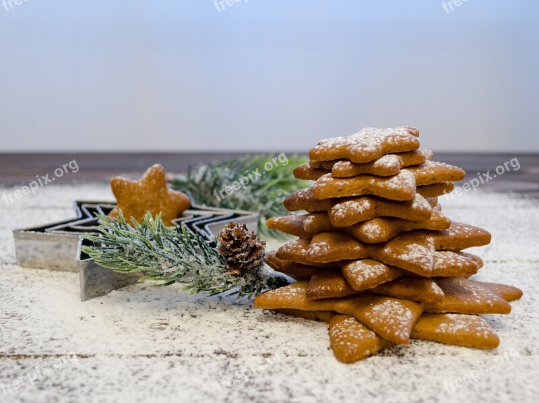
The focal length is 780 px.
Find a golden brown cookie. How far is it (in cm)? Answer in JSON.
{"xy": [397, 246], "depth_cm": 38.8}
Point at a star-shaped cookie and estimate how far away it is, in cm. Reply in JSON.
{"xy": [148, 197], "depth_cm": 53.2}
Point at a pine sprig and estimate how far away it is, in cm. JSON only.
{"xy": [171, 257], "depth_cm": 41.6}
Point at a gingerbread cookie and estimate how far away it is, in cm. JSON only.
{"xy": [355, 230], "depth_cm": 39.5}
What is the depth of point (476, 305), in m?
0.39
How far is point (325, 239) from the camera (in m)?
0.40
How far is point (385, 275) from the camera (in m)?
0.39
